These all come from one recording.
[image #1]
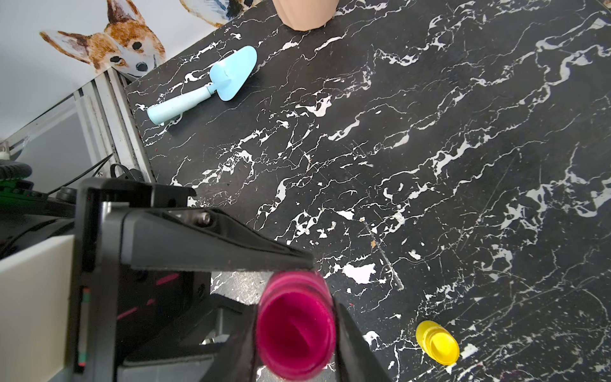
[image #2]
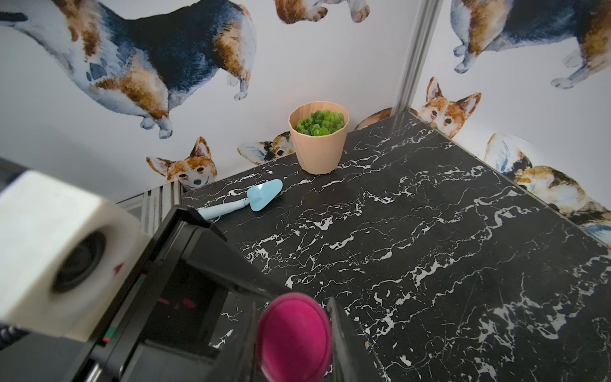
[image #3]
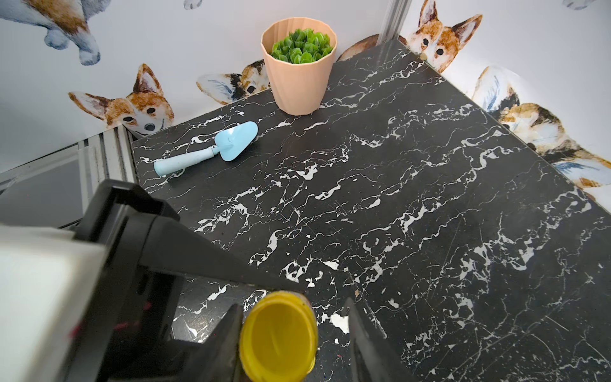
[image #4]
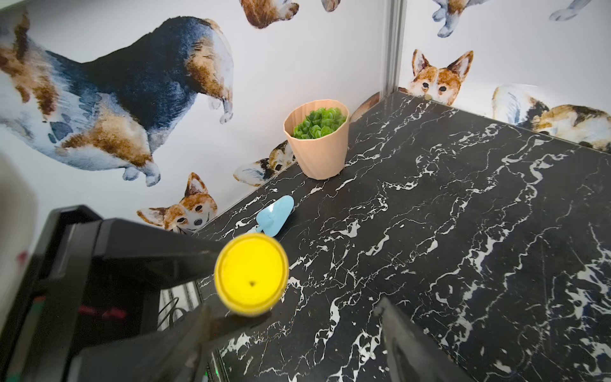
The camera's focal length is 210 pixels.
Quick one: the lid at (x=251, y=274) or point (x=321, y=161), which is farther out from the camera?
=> point (x=321, y=161)
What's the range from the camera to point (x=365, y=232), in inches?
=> 15.2
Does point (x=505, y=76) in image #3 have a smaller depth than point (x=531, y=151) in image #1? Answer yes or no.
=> no
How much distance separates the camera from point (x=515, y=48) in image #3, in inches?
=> 16.3
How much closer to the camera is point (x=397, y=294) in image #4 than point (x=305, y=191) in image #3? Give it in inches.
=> 2.6
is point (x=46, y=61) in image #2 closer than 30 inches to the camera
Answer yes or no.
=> yes
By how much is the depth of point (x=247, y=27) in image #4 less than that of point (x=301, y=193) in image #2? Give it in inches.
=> 4.4
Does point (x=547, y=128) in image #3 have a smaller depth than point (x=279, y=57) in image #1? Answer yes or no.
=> no
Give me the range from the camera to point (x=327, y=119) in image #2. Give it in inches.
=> 18.0
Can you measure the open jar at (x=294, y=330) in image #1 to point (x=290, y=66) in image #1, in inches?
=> 14.3
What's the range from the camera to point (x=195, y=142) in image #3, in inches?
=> 17.1
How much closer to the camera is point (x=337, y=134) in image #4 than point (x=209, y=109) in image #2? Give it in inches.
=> 3.9
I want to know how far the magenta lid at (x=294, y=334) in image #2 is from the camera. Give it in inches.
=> 3.5
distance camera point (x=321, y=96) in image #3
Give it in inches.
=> 17.0
